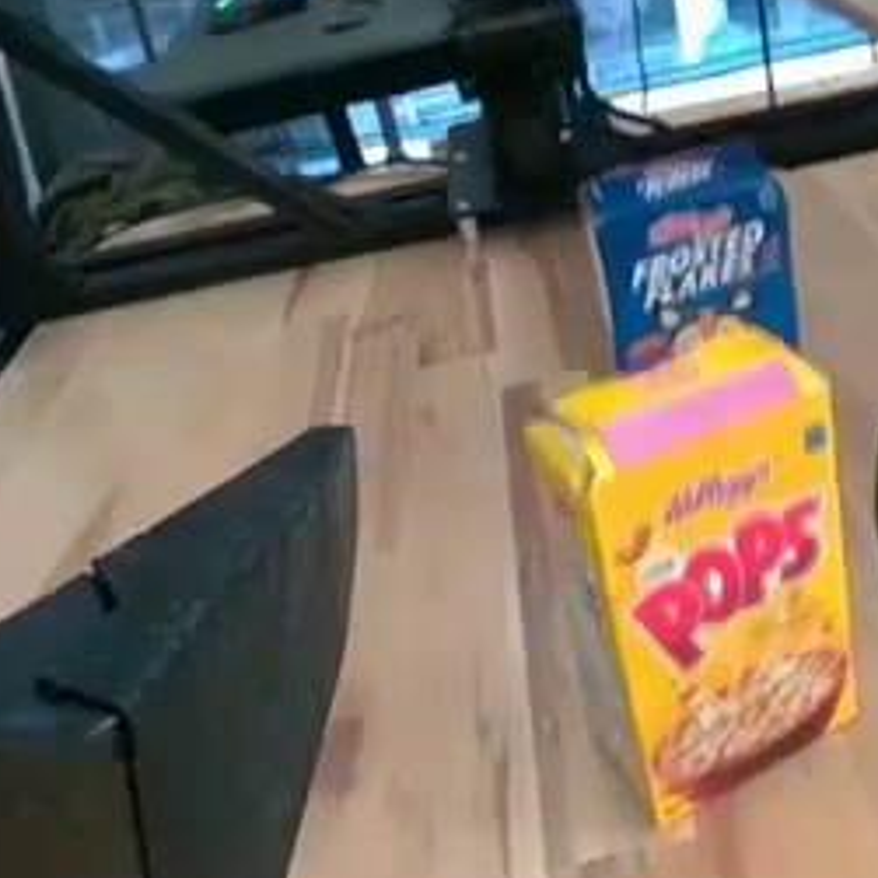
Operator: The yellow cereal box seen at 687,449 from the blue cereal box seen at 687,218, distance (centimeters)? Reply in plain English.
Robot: Best guess: 16.2 centimeters.
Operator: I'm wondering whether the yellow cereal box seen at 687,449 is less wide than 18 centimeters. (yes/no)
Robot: yes
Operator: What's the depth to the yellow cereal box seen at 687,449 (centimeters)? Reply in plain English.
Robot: Roughly 28.4 centimeters.
